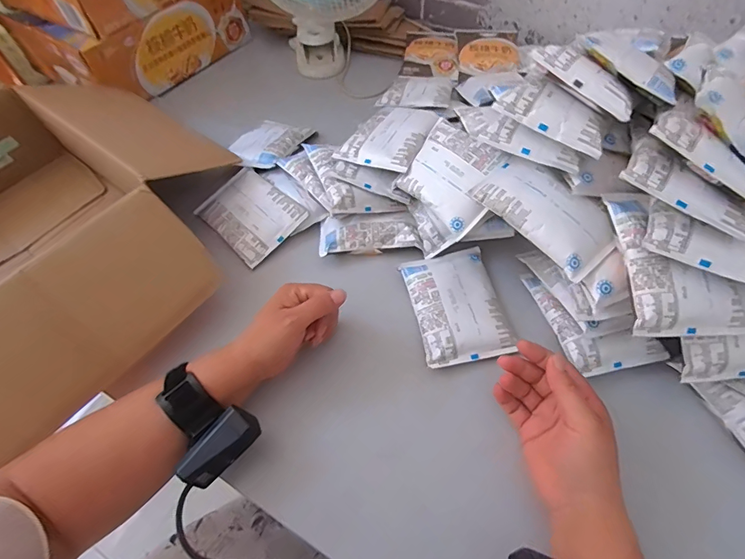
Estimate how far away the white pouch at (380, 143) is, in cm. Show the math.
Opposite edges: (335, 156), (439, 116)
True span ≈ 13.7 cm
Span in pixels = √((439 - 335)² + (156 - 116)²) = 111 px
Focal length ≈ 420 px
Depth = focal length · true span / span in pixels = 420 · 13.7 / 111 = 51.8 cm
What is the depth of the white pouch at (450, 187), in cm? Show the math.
Opposite edges: (498, 149), (427, 257)
True span ≈ 14.2 cm
Span in pixels = √((498 - 427)² + (257 - 149)²) = 129 px
Depth = focal length · true span / span in pixels = 420 · 14.2 / 129 = 46.2 cm
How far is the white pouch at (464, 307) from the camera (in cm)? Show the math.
Opposite edges: (446, 254), (477, 361)
True span ≈ 12.0 cm
Span in pixels = √((477 - 446)² + (361 - 254)²) = 111 px
Depth = focal length · true span / span in pixels = 420 · 12.0 / 111 = 45.4 cm
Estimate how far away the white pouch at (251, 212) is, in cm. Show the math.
Opposite edges: (223, 185), (282, 243)
True span ≈ 10.7 cm
Span in pixels = √((282 - 223)² + (243 - 185)²) = 83 px
Depth = focal length · true span / span in pixels = 420 · 10.7 / 83 = 54.1 cm
